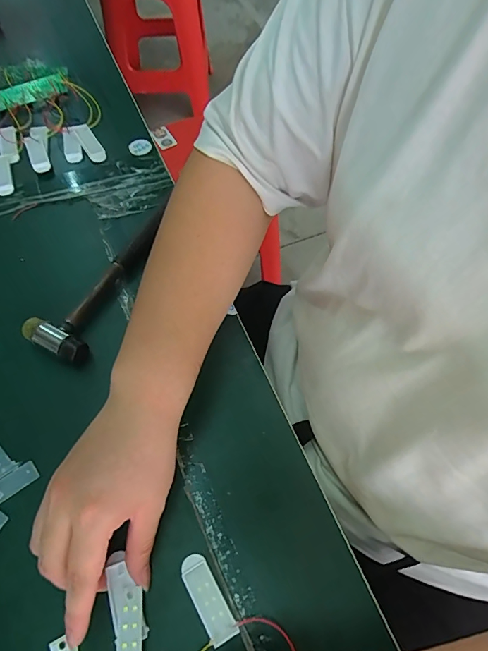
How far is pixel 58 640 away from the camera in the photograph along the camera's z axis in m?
0.262

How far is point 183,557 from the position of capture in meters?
0.287

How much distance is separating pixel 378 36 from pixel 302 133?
7.3cm

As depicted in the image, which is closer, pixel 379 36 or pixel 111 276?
pixel 379 36

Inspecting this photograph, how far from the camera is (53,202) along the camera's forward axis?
0.456 m

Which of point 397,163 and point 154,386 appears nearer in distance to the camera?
point 397,163

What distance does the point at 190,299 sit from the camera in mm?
303

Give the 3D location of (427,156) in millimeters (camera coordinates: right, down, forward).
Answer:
(88, -81, 199)

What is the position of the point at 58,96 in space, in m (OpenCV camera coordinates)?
(-0.246, -0.302, 0.540)

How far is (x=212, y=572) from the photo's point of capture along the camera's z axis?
0.284 m

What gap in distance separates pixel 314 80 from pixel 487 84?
0.113 metres

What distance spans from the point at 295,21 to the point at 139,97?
1.474 meters

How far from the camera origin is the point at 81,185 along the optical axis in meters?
0.468

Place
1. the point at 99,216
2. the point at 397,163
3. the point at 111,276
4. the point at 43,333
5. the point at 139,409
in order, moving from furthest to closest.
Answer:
the point at 99,216 → the point at 111,276 → the point at 43,333 → the point at 139,409 → the point at 397,163

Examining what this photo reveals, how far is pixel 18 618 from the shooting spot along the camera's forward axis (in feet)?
0.876

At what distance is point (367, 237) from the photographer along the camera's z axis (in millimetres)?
241

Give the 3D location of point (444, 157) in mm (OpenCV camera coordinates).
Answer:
(94, -78, 193)

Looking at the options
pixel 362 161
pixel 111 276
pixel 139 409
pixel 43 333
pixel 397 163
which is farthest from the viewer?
pixel 111 276

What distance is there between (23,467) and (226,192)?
276 mm

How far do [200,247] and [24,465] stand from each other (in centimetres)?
22.7

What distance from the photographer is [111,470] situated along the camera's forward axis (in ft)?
0.811

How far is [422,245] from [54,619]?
343mm
